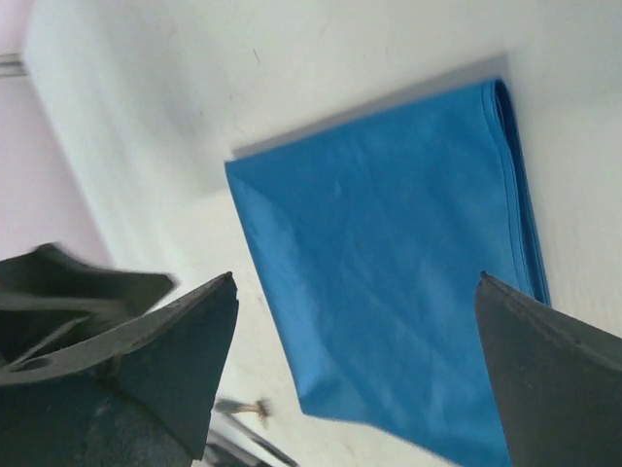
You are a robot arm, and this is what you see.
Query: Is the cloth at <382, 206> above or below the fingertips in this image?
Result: The cloth at <382, 206> appears above the fingertips in the image.
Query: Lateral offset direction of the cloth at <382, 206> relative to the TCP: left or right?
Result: I'm going with right.
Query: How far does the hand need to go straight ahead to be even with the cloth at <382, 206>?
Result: Something like 0.096 metres.
